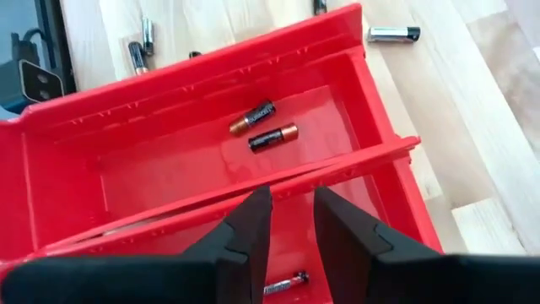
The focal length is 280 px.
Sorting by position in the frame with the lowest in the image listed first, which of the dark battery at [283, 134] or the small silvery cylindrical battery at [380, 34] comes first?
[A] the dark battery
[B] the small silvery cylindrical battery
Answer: [A]
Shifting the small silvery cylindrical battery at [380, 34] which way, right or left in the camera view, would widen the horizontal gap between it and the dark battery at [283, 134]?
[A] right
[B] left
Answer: [A]
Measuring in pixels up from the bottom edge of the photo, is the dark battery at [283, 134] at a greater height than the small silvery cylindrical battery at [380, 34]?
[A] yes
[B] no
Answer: [B]
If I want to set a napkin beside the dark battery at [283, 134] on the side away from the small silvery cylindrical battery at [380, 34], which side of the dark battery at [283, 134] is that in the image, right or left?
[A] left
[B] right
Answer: [A]
